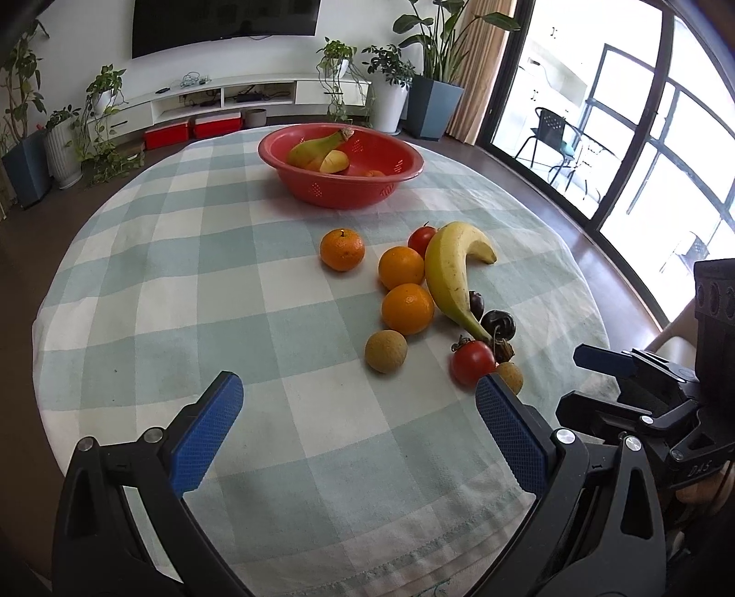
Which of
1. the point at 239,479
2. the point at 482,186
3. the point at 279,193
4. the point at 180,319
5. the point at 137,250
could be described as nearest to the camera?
the point at 239,479

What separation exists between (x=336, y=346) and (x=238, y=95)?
7.231 ft

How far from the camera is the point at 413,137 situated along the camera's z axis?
212.0cm

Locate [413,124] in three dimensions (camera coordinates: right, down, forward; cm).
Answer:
(46.7, -145.4, 208.8)

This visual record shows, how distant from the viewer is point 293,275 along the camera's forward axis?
0.788ft

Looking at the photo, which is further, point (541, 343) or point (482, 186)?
point (482, 186)

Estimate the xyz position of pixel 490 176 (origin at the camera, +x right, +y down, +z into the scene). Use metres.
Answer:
(1.018, -0.908, 1.888)

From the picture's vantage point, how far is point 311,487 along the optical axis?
0.13 metres

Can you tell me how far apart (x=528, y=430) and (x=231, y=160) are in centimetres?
47.4

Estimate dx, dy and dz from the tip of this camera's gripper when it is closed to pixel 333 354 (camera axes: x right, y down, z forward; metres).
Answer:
(-0.017, 0.008, 0.067)

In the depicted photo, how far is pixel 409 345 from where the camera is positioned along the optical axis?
21.2 cm

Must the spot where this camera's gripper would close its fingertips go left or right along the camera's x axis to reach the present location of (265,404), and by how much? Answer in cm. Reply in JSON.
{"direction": "left", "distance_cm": 5.8}

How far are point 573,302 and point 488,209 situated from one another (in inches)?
7.47

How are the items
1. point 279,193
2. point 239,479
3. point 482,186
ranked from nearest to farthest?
1. point 239,479
2. point 279,193
3. point 482,186

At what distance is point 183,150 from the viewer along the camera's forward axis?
0.40 m

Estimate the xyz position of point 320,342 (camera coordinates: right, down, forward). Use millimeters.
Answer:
(-27, 35, 202)

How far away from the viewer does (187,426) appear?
67 mm

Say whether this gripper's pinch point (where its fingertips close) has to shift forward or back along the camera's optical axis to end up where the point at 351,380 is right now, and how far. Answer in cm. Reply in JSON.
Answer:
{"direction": "forward", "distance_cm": 5.5}

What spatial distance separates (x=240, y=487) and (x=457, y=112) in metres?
2.94

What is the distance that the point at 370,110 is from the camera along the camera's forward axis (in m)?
1.88

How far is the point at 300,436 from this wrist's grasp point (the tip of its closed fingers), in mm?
66

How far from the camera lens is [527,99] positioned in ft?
6.67

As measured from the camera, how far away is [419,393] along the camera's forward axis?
185 millimetres

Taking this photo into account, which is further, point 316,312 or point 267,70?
point 267,70

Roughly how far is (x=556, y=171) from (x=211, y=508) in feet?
9.99

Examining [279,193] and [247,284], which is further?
[279,193]

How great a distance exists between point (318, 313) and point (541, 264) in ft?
0.96
